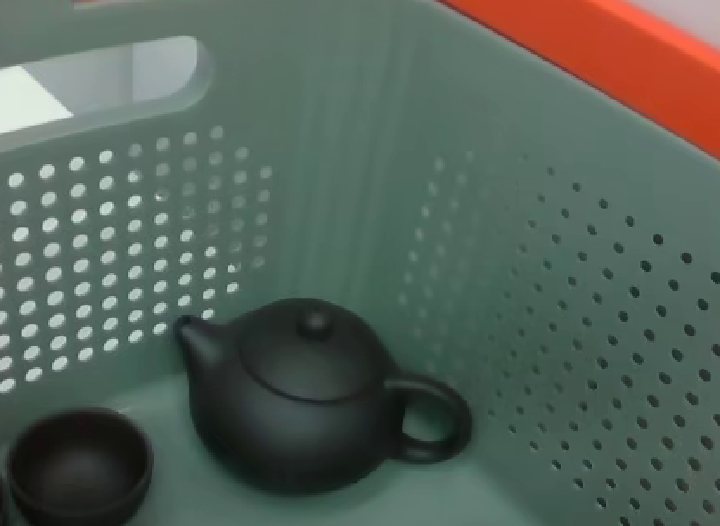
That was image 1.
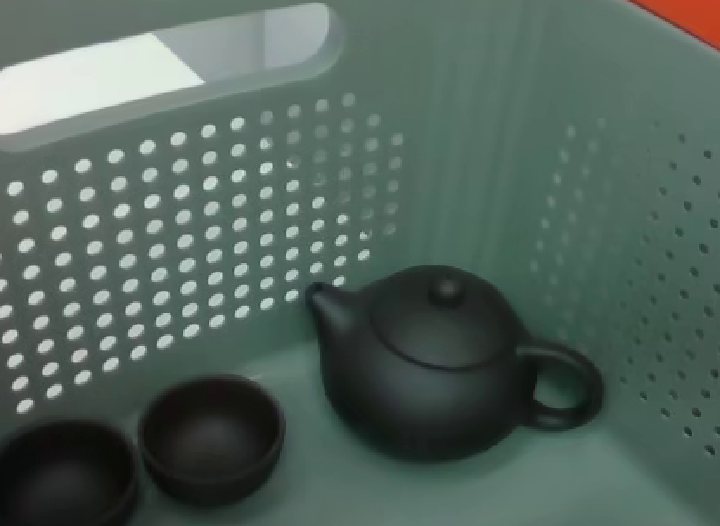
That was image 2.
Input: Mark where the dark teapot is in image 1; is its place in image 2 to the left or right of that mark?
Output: right
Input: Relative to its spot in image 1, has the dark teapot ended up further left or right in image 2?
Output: right
